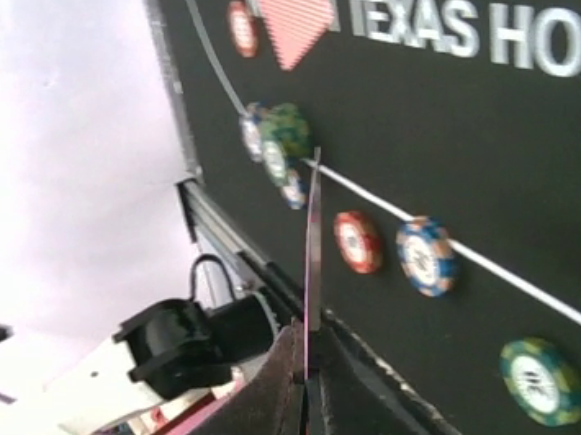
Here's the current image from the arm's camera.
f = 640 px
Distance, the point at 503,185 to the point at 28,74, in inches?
About 25.7in apart.

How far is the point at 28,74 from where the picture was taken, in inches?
Around 30.1in.

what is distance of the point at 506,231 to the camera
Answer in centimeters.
27.1cm or so.

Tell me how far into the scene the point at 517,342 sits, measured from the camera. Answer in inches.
Roughly 10.8in from the viewpoint.

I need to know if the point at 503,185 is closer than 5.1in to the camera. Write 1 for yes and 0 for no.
0

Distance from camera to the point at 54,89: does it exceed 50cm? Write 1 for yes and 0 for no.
1

